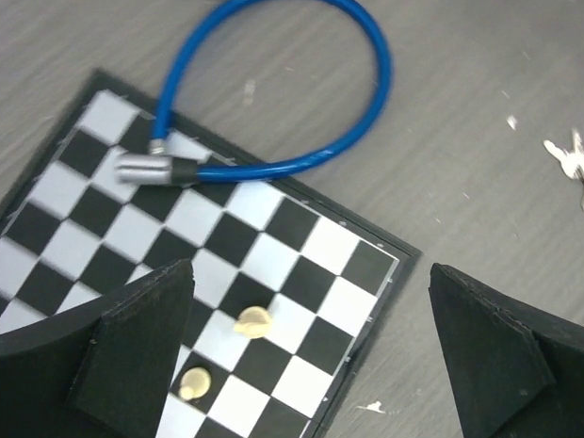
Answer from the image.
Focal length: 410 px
Checking: how far is the point at x=94, y=289 from my camera right now in mm? Answer in a sentence.
=> The point at x=94, y=289 has a depth from the camera of 330 mm.
Does the gap between the lens and the point at x=140, y=233 exceed 180 mm?
=> Yep.
What's the camera depth reading for the point at x=161, y=198 in mm? Answer in a sentence.
=> The camera's distance to the point at x=161, y=198 comes out to 338 mm.
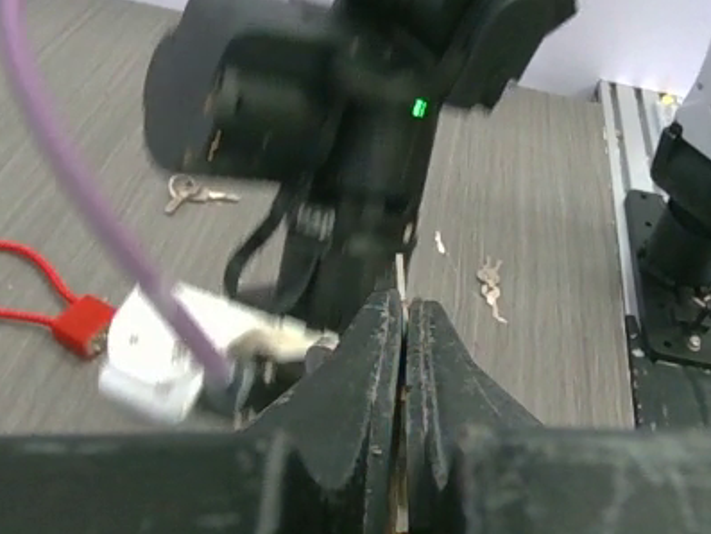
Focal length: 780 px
Checking: how far is the point at x=240, y=319 from my camera right now in mm? Answer in a sentence.
=> The point at x=240, y=319 has a depth from the camera of 279 mm.
Does the gap between the lens and the point at x=178, y=425 exceed 110 mm?
=> Yep.
What's the camera depth reading for the point at x=568, y=106 in mm? Answer in a sentence.
=> The camera's distance to the point at x=568, y=106 comes out to 814 mm.
